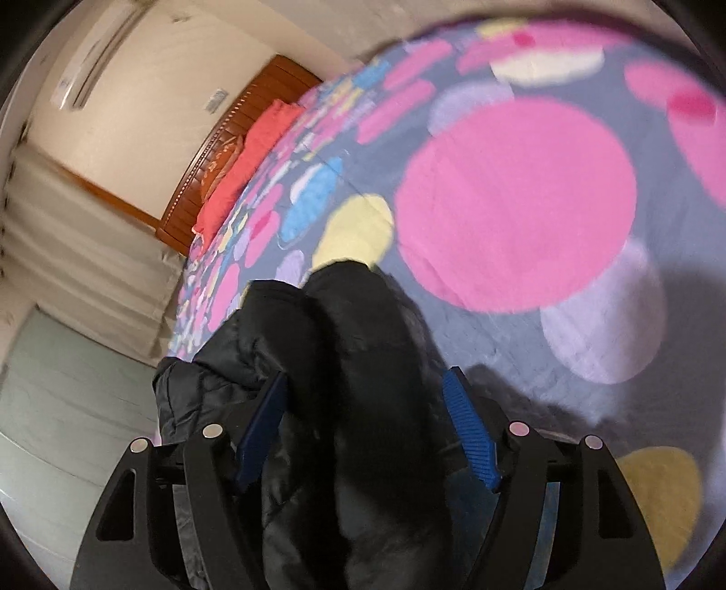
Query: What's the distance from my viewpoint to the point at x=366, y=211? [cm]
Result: 22.7 cm
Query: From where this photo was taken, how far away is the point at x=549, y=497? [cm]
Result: 6.8 cm
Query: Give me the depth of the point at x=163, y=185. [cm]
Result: 137.6 cm
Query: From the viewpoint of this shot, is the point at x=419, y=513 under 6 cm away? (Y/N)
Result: N
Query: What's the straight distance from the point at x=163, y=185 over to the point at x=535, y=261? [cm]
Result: 207.4 cm
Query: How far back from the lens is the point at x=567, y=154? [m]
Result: 0.106 m
